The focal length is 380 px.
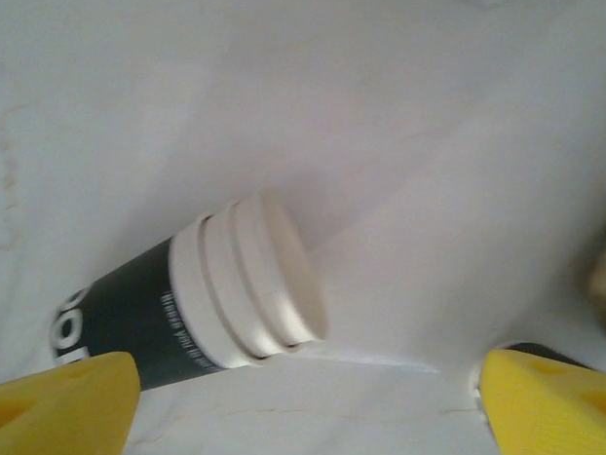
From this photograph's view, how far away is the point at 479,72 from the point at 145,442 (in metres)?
0.339

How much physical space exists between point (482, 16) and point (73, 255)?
1.014 feet

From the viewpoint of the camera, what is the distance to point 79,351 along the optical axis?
0.189 meters

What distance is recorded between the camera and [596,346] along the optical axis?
263 millimetres

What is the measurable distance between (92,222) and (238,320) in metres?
0.144

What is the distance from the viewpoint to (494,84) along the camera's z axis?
0.806 feet

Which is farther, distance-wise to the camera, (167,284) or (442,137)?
(442,137)

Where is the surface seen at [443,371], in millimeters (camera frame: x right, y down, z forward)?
(98, 100, 264)

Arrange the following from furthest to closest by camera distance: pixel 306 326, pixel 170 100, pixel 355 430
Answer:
pixel 355 430, pixel 170 100, pixel 306 326

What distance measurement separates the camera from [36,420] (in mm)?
62

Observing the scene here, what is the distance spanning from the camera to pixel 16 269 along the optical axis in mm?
255

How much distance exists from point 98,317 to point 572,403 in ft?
0.639

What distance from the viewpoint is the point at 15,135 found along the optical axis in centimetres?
24.7

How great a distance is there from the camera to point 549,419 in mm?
69

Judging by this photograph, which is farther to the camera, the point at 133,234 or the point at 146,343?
the point at 133,234

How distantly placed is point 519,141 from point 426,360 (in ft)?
0.521

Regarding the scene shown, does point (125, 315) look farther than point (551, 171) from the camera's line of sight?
No

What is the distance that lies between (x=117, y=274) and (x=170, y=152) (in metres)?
0.087

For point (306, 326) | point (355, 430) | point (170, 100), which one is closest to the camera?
point (306, 326)

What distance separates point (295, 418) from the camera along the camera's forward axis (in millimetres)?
267

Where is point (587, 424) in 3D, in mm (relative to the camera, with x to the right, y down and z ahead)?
(45, 31, 60)

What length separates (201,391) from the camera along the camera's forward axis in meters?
0.265

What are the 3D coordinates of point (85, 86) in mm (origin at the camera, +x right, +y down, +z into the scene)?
(-140, -91, 244)
